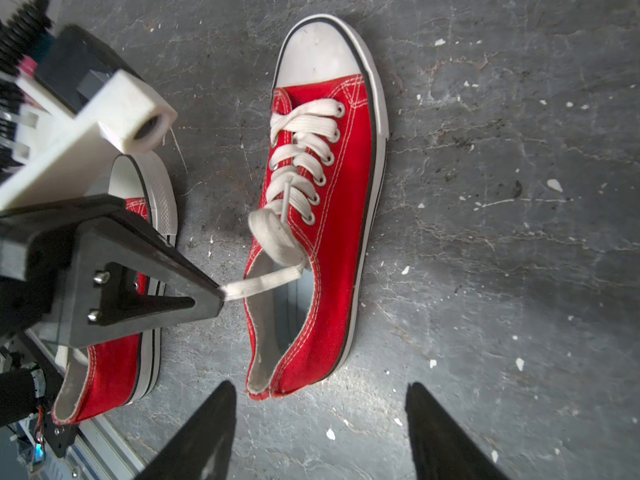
| 3D distance between the point at (71,395) and the point at (206,27) (inches) | 14.6 |
| the point at (474,142) distance from lens (inches) | 7.3 |
| distance between the point at (375,132) and the point at (474,142) (inches) | 2.7 |
| closer to camera (the point at (274,175) vs the point at (170,260)) | point at (170,260) |
